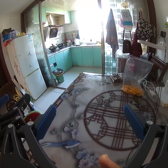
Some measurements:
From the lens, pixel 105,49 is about one hundred fourteen centimetres away.
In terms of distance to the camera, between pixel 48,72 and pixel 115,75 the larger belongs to pixel 48,72.
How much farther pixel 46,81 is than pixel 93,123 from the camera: one hundred seventy-three centimetres.
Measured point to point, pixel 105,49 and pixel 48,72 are one hundred forty-seven centimetres apart.
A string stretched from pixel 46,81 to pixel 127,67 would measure two hundred eight centimetres.
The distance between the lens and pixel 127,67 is fifty-four centimetres.
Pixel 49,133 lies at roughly thirty-six centimetres from the camera.
